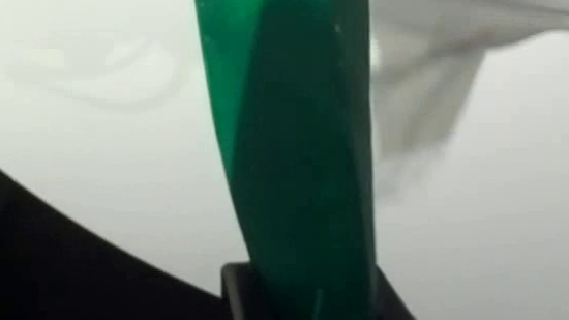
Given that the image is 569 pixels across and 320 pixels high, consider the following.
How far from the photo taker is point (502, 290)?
1.857 ft

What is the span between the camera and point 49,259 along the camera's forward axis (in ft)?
5.335

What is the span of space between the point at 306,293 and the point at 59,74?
13.12 inches

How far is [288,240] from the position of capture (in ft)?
0.480

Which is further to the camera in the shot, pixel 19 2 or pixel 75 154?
pixel 75 154

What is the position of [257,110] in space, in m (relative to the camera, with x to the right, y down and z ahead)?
(-0.005, -0.009, 0.146)

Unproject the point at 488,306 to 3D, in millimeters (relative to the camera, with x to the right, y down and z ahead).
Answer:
(149, 109, 586)

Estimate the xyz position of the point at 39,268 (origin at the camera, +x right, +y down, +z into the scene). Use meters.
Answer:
(-0.535, 0.237, 1.597)

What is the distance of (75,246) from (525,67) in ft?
4.713

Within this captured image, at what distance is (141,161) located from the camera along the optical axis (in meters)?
0.495

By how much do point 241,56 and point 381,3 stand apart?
0.247m

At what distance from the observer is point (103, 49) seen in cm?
42.1

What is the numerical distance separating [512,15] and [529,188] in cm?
13.3

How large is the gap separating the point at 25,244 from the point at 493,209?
4.343 ft

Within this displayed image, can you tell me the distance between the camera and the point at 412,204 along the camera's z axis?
50.0cm

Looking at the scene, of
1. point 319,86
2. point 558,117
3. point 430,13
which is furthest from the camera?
point 558,117

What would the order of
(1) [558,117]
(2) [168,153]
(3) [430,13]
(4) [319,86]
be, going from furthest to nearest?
(2) [168,153]
(1) [558,117]
(3) [430,13]
(4) [319,86]

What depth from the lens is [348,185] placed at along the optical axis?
0.141 metres

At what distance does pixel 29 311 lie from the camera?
151.8 cm

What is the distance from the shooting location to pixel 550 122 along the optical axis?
17.10 inches

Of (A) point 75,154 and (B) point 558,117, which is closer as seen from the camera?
(B) point 558,117

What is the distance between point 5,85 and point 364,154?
361mm
